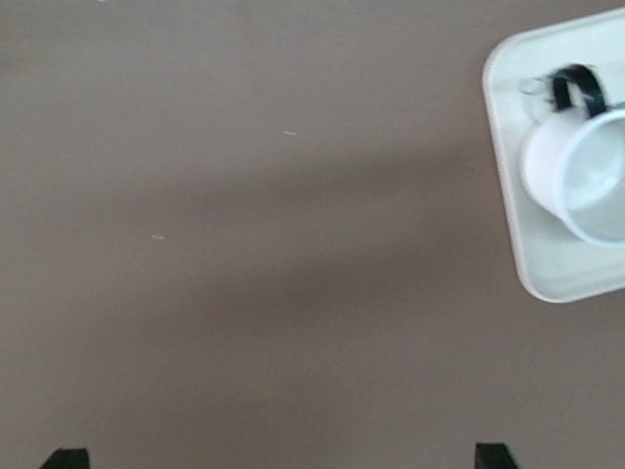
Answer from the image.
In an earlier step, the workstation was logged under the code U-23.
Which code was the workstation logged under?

The workstation was logged under the code U-23.

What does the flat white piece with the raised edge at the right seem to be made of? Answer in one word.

Plastic

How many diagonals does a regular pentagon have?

A regular pentagon has five diagonals.

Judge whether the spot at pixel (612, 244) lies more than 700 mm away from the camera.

No.

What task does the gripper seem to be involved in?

Moving a cup onto or off a tray

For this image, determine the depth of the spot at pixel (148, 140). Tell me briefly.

The estimated depth of the spot at pixel (148, 140) from the camera is 495 mm.

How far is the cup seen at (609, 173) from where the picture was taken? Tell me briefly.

Looking through the camera, the cup seen at (609, 173) is about 514 mm away.

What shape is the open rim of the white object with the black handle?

Round, like a circle

